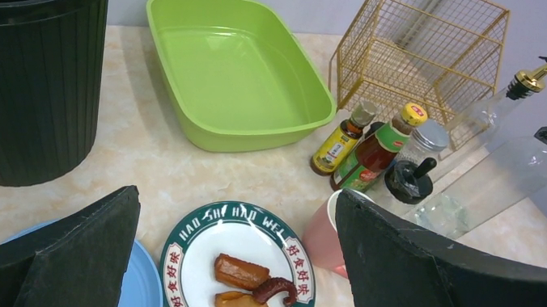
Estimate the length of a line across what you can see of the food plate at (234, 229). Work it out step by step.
True size ≈ 19.7 cm
Edges: (160, 273), (312, 273)
Apparent size = 312 - 160 = 152 px
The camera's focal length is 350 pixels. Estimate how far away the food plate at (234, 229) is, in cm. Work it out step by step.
Distance from the camera = focal length * true size / apparent size = 350 * 19.7 / 152 = 45.4 cm
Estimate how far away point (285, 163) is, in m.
0.59
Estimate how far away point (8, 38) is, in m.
0.27
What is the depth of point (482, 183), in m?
0.46
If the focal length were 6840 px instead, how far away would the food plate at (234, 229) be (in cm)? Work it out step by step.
Distance from the camera = focal length * true size / apparent size = 6840 * 19.7 / 152 = 886.5 cm
